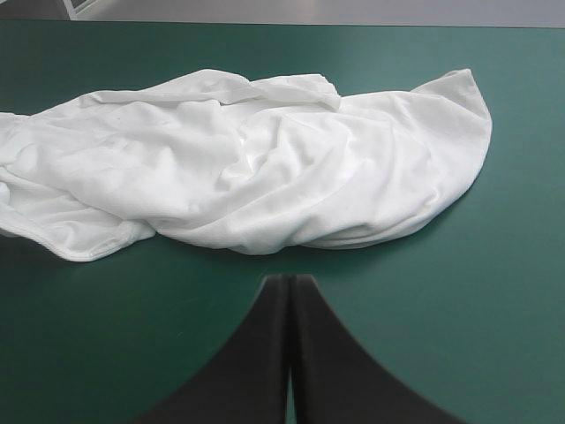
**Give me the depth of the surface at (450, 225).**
Roughly 361mm.

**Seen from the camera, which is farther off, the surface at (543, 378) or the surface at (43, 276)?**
The more distant is the surface at (43, 276).

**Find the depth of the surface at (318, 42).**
Looks like 632mm.

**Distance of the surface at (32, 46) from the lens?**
It's 665mm away.

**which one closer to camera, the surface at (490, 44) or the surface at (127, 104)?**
The surface at (127, 104), by the look of it.

